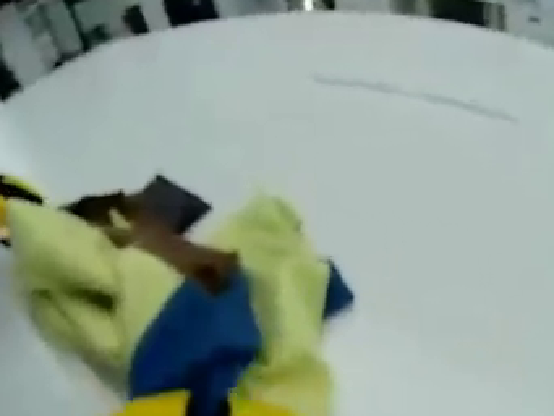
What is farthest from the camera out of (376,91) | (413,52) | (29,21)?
(29,21)

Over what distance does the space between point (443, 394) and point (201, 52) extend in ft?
2.68

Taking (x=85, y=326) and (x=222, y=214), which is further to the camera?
(x=222, y=214)

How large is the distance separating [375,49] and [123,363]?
632mm

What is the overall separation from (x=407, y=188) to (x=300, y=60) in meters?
0.39

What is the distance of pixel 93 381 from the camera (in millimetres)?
169

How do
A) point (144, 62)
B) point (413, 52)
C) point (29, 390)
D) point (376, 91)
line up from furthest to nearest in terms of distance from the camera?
point (144, 62), point (413, 52), point (376, 91), point (29, 390)

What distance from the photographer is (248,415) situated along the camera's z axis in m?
0.09

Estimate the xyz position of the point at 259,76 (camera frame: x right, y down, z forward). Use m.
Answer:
(-0.020, -0.213, 0.527)

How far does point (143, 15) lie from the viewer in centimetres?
279.7

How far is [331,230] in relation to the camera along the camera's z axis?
0.805 ft

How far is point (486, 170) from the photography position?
10.82 inches

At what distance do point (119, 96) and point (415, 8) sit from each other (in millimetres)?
2706

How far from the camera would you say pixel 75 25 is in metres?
4.71

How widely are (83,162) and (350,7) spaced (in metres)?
2.25

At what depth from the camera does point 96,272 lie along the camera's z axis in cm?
16.8

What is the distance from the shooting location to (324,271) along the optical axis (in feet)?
0.63

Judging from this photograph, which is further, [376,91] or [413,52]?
[413,52]

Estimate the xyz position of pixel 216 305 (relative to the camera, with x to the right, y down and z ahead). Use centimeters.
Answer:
(-2.9, 4.7, 15.8)

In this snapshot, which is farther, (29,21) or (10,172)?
(29,21)

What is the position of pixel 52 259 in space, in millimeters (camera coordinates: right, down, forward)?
(-128, 29, 164)

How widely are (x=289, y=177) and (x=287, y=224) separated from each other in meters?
0.07

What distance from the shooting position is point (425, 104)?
1.264 ft
